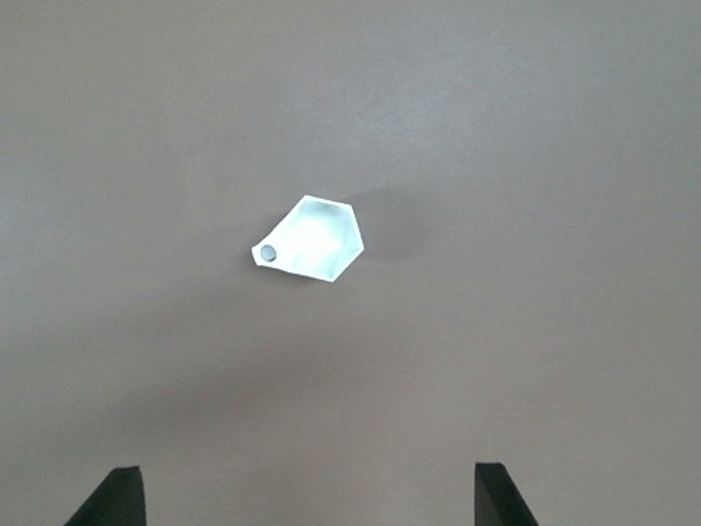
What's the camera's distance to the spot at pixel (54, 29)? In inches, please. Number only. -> 23.7
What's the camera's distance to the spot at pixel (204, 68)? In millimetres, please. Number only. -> 610
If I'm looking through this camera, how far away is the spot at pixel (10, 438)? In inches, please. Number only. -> 26.4
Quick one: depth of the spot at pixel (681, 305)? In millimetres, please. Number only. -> 654
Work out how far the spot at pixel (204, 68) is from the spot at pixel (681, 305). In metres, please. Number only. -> 0.607
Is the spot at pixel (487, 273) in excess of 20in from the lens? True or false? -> true
